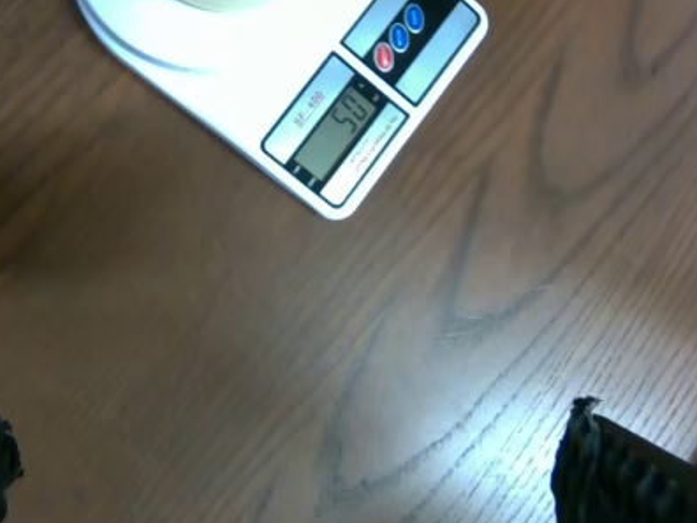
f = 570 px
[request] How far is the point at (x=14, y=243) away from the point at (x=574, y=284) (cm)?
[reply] 31.6
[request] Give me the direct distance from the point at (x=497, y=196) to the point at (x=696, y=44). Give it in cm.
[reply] 16.3
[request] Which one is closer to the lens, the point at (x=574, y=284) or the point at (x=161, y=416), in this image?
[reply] point at (x=161, y=416)
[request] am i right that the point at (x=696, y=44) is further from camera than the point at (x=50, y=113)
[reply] Yes
